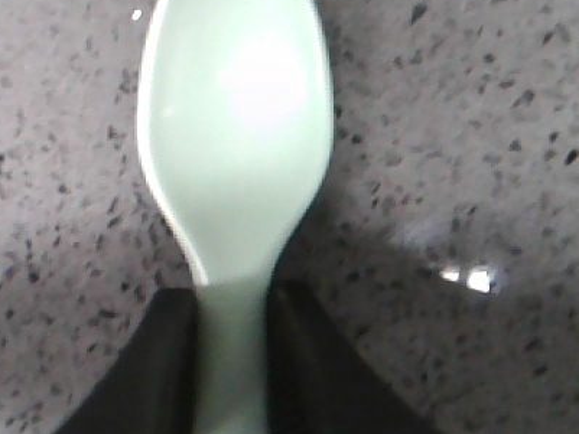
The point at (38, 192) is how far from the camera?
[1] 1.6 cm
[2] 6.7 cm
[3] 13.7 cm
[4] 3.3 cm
[3]
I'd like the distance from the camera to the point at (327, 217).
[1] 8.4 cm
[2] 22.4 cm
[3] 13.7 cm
[3]
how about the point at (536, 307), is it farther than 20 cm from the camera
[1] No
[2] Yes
[1]
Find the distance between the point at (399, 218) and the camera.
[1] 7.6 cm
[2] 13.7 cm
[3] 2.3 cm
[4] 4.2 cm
[2]
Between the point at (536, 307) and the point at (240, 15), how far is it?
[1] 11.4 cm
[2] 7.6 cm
[2]
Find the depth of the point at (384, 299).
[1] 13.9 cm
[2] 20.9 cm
[1]
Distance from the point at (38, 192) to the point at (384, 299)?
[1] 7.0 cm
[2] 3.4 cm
[1]
